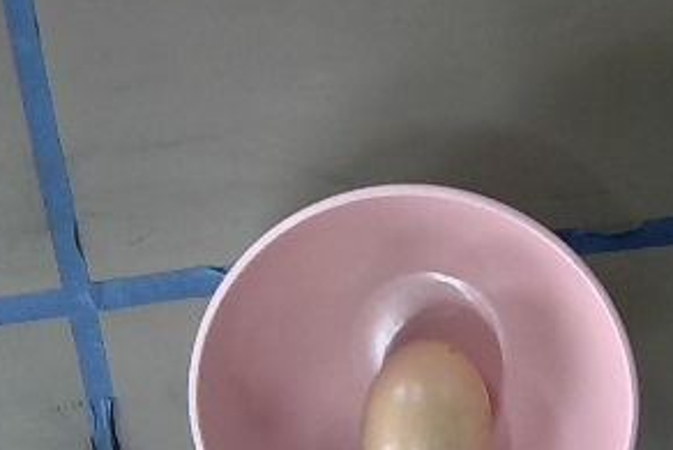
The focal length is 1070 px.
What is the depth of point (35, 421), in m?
0.380
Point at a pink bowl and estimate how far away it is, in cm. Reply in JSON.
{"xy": [376, 268], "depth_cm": 35.2}
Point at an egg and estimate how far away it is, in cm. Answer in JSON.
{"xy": [427, 411], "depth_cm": 34.1}
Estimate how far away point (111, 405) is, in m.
0.378
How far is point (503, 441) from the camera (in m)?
0.361
